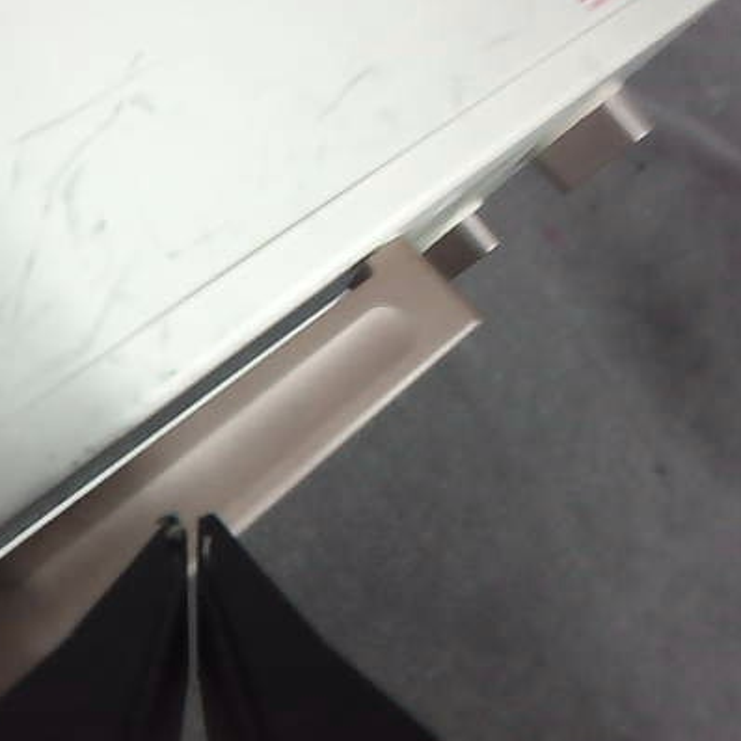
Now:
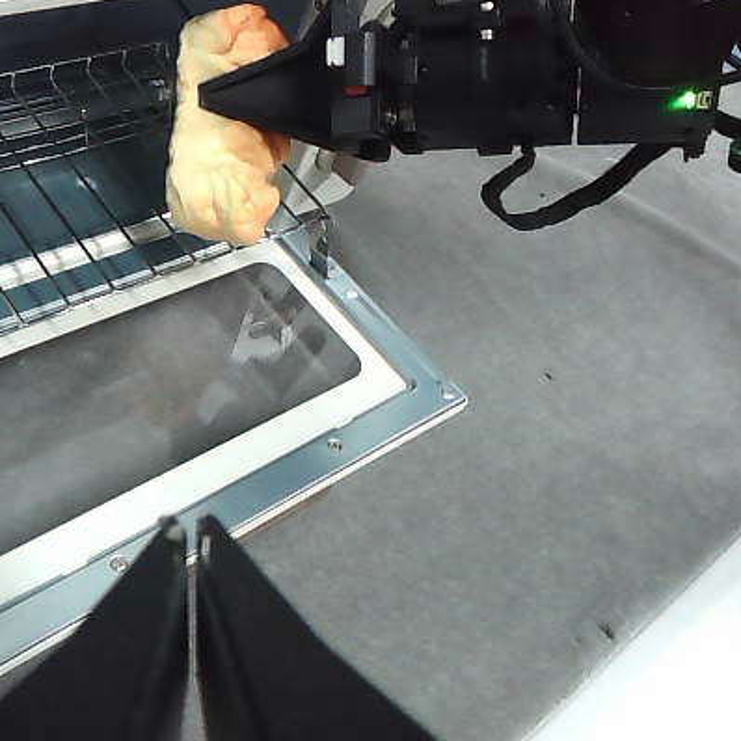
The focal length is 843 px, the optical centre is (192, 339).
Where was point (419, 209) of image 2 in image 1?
[496, 223]
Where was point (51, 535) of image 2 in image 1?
out of view
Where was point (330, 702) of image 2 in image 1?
on the gripper
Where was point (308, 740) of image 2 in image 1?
on the gripper
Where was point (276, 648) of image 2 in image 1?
on the gripper
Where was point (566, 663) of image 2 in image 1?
out of view
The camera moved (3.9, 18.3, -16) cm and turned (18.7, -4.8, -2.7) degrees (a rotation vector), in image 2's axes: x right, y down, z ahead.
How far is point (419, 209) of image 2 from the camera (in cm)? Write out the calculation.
Match in image 1: (496, 223)
Lens distortion: small
Corrected for the turn = (496, 223) rotated by (-18.7, 4.8, 2.7) degrees = (582, 519)
Shift in y = 519 − 209 = 310 px
Pixels from centre = 519 − 339 = 180 px
Depth = (focal length × move down − pixels from centre × move ahead) ÷ shift = (843 × 18.3 − 180 × (-16)) ÷ 310 = (15426.9 − (-2880)) ÷ 310 = 18306.9 ÷ 310 = 59.1 cm
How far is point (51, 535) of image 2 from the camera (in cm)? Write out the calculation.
Match in image 1: out of view, so can't triangulate
Estimated depth ≈ 34.0 cm
